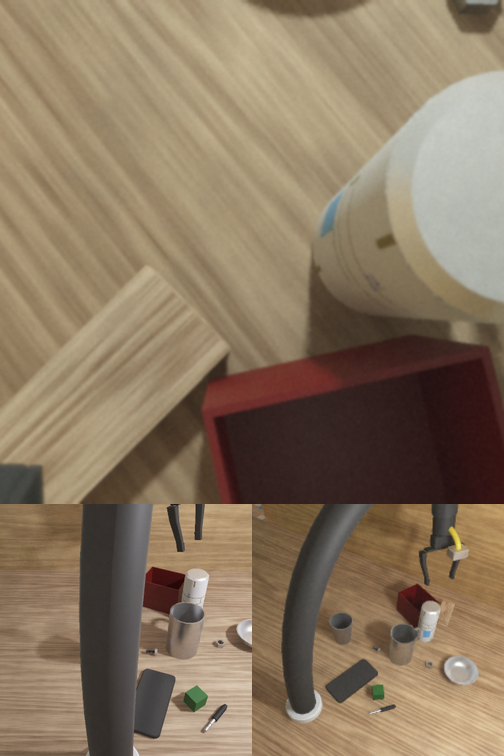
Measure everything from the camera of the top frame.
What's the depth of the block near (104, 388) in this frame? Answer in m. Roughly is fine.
0.24

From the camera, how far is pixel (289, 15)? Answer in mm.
280

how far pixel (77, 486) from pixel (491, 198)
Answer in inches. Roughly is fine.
7

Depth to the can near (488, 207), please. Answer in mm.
140

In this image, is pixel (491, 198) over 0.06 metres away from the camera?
yes

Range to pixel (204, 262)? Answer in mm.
271

